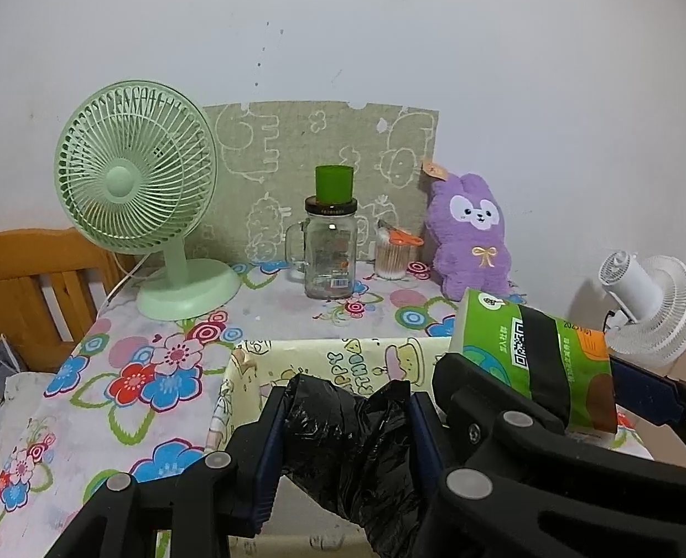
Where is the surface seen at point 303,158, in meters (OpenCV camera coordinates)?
(-0.066, -0.203, 0.545)

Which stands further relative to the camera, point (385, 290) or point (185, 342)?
point (385, 290)

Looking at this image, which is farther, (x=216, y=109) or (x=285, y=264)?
(x=285, y=264)

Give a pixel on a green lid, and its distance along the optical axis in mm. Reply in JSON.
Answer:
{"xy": [334, 185], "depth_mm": 439}

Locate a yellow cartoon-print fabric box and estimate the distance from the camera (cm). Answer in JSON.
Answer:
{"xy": [344, 359], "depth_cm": 25.3}

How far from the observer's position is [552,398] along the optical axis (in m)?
0.097

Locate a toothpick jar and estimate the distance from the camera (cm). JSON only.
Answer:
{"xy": [391, 254], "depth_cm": 54.5}

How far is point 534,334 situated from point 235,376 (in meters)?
0.187

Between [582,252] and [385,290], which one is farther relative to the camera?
[582,252]

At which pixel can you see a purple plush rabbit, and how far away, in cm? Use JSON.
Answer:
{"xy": [474, 238], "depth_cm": 49.8}

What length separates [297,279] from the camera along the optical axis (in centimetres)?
55.8

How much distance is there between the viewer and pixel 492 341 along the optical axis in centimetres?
11.5

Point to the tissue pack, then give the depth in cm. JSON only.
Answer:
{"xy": [537, 365], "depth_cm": 10.7}

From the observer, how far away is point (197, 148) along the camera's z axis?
32.9cm

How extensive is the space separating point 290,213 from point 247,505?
21.91 inches

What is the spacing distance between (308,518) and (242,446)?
18.5 cm

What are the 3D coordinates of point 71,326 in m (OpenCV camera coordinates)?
(-0.630, 0.092, 0.599)

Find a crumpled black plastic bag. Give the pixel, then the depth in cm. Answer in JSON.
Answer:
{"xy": [356, 454], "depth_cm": 9.2}

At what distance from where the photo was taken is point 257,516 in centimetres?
5.8

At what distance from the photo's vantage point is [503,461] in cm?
5.6

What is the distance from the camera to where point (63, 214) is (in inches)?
20.02

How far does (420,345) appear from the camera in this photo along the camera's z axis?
0.255m

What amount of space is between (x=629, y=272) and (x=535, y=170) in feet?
0.932
